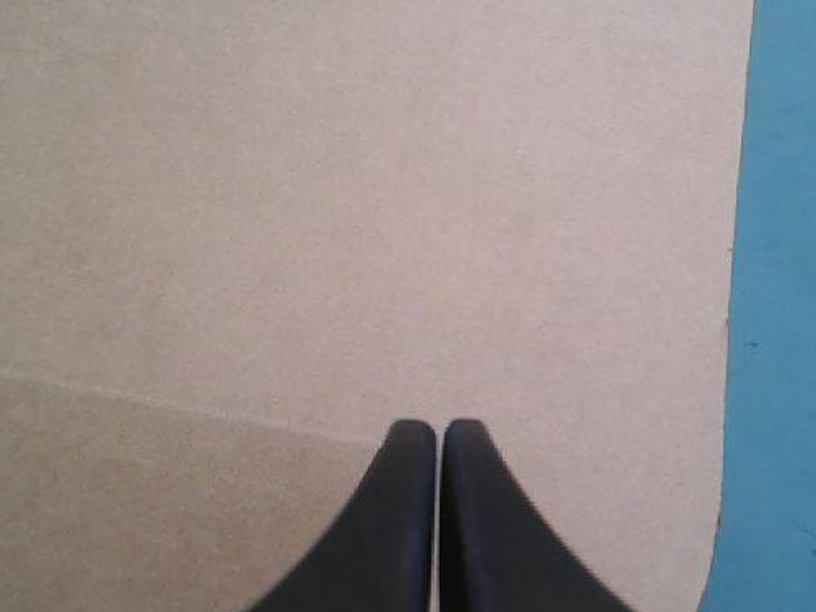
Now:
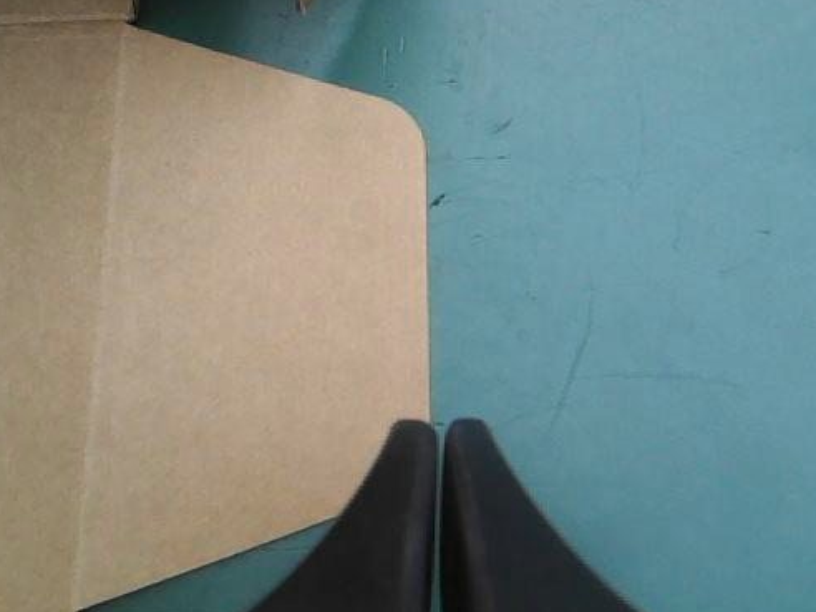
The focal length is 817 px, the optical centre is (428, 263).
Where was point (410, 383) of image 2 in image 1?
hidden
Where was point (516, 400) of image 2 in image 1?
hidden
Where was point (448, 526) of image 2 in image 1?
on the gripper
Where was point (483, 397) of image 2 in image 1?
hidden
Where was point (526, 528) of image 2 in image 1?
on the gripper
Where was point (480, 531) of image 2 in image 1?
on the gripper
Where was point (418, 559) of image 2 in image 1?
on the gripper
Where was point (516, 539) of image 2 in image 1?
on the gripper
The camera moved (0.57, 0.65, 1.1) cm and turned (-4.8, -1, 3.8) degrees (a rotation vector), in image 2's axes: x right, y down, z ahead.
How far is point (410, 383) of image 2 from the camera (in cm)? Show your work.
In image 1: hidden, so can't triangulate
Depth ≈ 24.1 cm
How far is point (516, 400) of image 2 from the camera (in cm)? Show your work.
In image 1: hidden, so can't triangulate
Depth ≈ 24.1 cm
